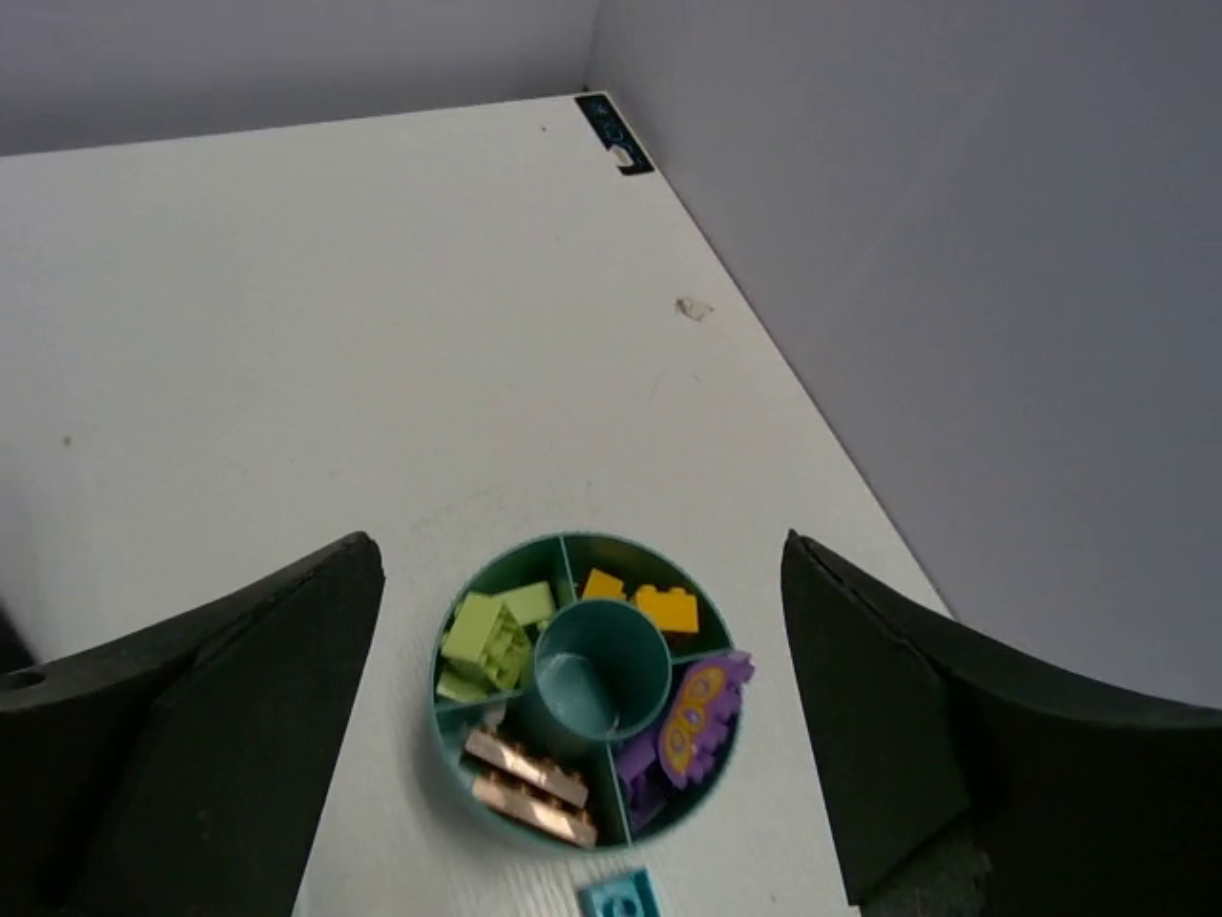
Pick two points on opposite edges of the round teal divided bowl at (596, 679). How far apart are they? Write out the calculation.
Actual size: about 15.1 cm
Opposite edges: (577, 533), (592, 851)
Apparent size = sqrt((592 - 577)^2 + (851 - 533)^2) = 318 px
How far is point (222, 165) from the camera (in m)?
0.572
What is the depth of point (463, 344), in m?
0.541
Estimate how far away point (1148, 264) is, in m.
0.354
